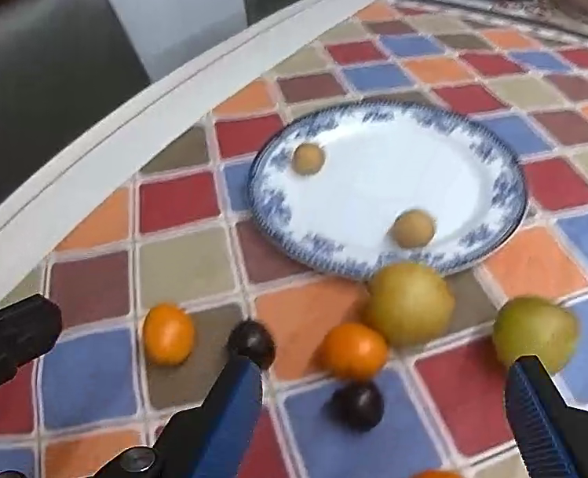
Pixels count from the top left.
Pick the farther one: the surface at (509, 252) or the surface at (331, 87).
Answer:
The surface at (331, 87) is further away.
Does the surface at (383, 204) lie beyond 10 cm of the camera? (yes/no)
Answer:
Yes
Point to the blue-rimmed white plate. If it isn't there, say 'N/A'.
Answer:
(399, 173)
